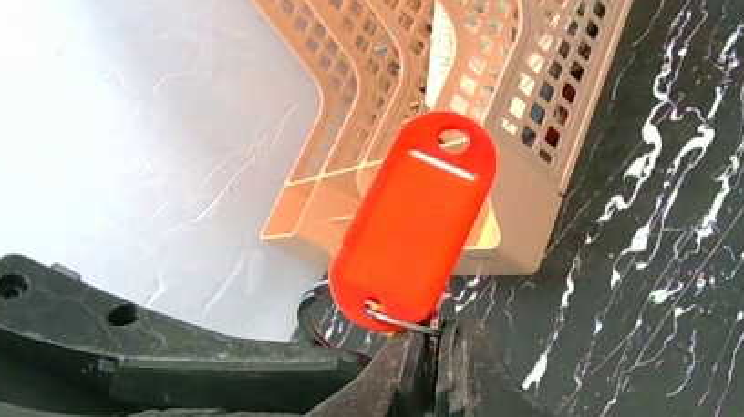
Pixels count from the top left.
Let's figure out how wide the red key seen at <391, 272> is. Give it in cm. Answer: 2.2 cm.
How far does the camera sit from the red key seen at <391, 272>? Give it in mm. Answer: 139 mm.
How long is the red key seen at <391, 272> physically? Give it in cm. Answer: 4.8 cm.
